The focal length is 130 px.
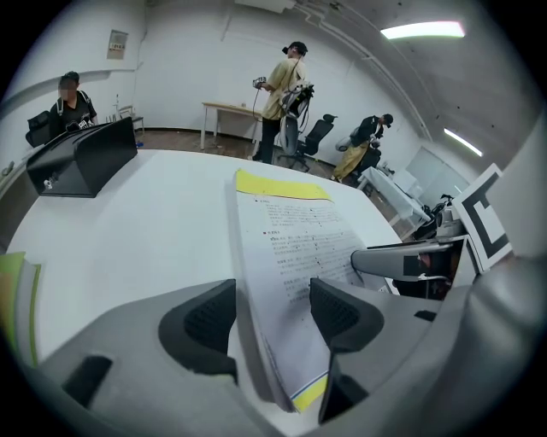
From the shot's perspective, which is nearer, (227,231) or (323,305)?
(323,305)

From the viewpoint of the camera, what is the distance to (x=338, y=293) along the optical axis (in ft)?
0.215

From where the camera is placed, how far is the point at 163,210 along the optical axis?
0.125m

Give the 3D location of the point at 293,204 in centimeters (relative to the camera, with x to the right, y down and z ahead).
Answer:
(3.0, -1.9, 19.2)

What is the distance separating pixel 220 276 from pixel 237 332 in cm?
4.9

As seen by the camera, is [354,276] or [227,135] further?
[227,135]

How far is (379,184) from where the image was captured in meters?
1.349

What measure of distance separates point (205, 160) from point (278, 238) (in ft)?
0.671

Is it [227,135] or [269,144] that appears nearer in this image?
[269,144]

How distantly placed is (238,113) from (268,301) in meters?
3.181

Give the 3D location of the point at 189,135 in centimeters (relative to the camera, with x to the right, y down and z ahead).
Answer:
(-177.0, -171.7, 216.3)

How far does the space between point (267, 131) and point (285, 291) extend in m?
1.658

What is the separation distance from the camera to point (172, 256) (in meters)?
0.098

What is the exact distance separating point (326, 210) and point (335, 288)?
0.526 ft

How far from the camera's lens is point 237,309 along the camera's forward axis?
90 millimetres

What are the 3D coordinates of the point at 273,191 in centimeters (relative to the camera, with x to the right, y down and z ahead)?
(-0.1, -3.8, 19.3)

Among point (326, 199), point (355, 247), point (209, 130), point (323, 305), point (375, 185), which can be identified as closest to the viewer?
point (323, 305)

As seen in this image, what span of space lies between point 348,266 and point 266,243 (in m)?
0.109

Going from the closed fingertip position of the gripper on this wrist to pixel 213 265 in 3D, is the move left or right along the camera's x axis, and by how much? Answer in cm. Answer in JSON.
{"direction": "left", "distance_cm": 6.3}

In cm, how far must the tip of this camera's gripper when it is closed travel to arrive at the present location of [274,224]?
6.3

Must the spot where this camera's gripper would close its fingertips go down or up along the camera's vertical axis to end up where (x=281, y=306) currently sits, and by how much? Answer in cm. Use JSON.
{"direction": "down", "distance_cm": 2.1}

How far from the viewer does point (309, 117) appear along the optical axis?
246.0 centimetres

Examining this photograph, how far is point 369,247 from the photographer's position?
0.562ft

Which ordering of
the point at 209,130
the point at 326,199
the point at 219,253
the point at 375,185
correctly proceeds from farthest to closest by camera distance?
1. the point at 209,130
2. the point at 375,185
3. the point at 326,199
4. the point at 219,253

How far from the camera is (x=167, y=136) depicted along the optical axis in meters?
1.932

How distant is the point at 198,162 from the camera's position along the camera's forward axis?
210 millimetres

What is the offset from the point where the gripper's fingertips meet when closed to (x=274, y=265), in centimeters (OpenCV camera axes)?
(-0.7, -0.6, 1.2)
